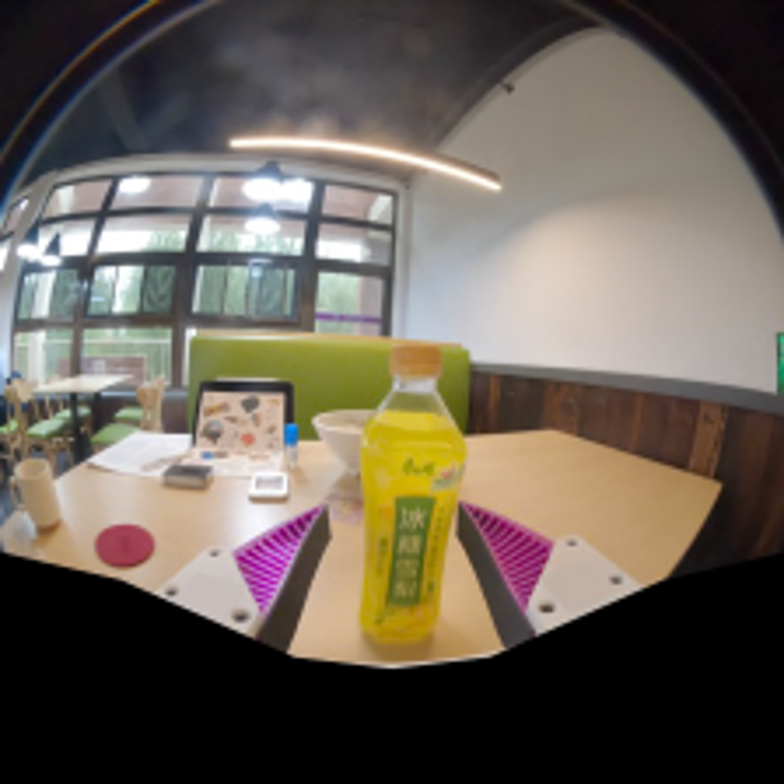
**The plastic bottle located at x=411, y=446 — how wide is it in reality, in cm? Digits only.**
5.2

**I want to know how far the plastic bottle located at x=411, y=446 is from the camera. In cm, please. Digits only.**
15.7

